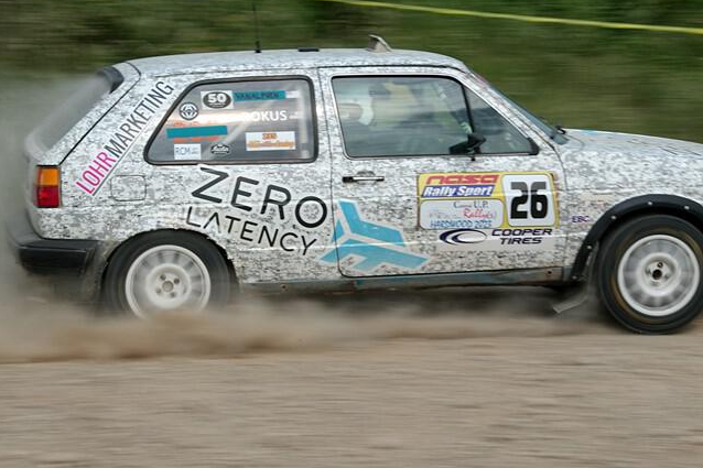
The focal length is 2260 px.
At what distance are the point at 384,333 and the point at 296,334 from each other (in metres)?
0.64

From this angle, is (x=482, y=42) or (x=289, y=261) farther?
(x=482, y=42)

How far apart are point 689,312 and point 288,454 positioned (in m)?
4.66

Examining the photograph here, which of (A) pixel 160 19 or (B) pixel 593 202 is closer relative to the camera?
(B) pixel 593 202

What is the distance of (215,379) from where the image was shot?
11.6 m

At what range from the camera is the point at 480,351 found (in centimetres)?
1275

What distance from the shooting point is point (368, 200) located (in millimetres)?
13155

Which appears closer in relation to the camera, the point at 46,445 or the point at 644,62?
the point at 46,445

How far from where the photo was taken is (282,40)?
936 inches

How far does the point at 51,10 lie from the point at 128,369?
11.4 metres

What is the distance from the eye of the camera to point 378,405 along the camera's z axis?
10.7 metres

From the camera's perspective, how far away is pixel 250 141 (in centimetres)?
1316

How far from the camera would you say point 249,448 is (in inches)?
383

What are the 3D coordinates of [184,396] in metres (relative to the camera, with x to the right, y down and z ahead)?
(-0.81, 0.79, 11.01)

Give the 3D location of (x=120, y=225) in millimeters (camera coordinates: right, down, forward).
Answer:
(-1315, -50, 12904)

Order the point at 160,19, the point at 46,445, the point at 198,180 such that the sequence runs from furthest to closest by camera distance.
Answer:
the point at 160,19 → the point at 198,180 → the point at 46,445

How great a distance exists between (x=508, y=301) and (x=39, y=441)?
6.14 metres

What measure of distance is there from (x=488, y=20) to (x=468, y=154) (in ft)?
36.7

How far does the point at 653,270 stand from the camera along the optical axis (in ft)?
44.8

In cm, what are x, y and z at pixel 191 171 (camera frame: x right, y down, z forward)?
(-92, -36, 1304)

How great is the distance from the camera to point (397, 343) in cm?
1335

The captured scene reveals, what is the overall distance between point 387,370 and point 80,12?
1193 centimetres

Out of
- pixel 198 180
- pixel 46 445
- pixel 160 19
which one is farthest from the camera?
pixel 160 19
